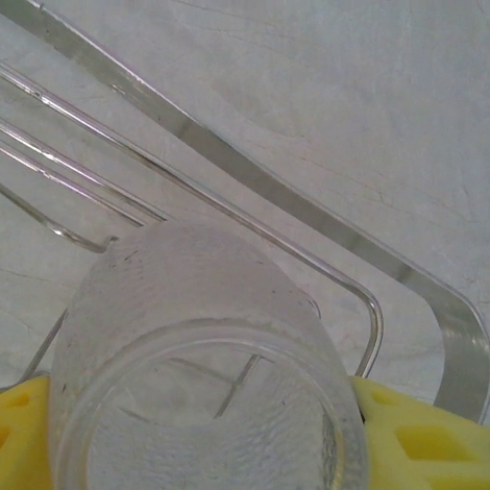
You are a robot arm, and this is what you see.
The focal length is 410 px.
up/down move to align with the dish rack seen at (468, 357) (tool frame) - Down by 8.5 centimetres
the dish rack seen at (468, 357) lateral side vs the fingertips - Right
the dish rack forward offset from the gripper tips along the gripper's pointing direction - 11.5 centimetres
